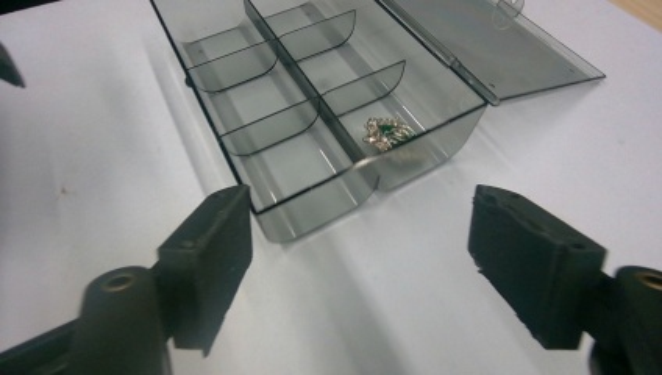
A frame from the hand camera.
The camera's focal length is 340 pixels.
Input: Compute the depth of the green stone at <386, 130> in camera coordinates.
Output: The green stone at <386, 130> sits about 206 millimeters away.
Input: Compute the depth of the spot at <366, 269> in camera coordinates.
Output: The spot at <366, 269> sits about 167 millimeters away.
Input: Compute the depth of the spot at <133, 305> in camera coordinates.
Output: The spot at <133, 305> sits about 58 millimeters away.
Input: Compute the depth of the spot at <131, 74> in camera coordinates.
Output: The spot at <131, 74> sits about 240 millimeters away.
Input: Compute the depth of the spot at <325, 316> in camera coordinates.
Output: The spot at <325, 316> sits about 156 millimeters away.
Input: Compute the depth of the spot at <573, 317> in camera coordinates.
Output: The spot at <573, 317> sits about 68 millimeters away.
